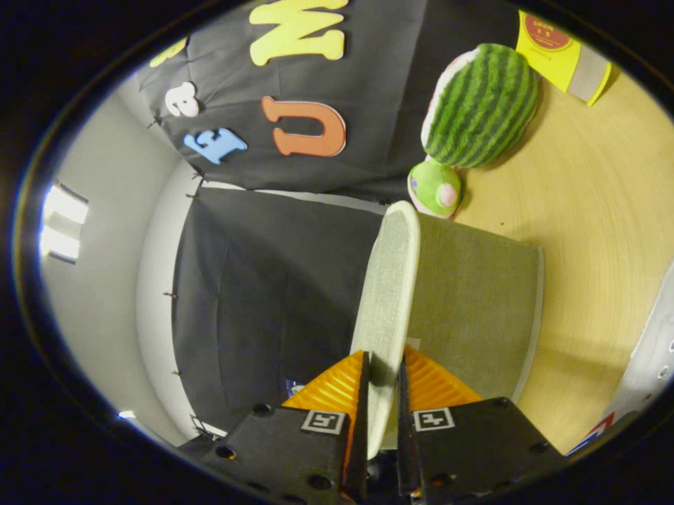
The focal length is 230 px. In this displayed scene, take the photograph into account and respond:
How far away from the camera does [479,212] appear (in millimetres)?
358

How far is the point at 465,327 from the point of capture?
13.7 centimetres

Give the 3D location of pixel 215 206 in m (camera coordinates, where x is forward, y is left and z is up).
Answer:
(1.297, 0.809, 0.336)

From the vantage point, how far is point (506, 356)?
0.131 meters

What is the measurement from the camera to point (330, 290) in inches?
43.02

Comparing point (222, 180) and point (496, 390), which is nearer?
point (496, 390)

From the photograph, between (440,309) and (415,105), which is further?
(415,105)

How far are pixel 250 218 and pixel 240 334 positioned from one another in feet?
2.492

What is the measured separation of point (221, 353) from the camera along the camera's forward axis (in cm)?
111.4

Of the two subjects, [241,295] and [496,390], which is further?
[241,295]

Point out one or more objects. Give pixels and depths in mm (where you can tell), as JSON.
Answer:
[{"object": "yellow carton", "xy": [562, 52]}, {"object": "small green plush", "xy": [434, 187], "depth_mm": 415}, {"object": "light green fabric storage box", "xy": [481, 308], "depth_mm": 140}, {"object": "wooden table", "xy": [600, 210]}, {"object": "watermelon-patterned plush", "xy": [481, 105], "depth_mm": 178}, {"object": "lit window", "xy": [63, 224]}]

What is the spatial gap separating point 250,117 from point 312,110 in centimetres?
25.3

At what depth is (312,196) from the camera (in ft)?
3.680

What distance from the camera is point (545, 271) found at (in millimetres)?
159

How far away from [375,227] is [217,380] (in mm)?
1467

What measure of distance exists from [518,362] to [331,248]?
1010 mm

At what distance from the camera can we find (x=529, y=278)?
14.9 centimetres

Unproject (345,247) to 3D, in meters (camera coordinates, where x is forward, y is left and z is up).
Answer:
(1.098, -0.042, 0.025)
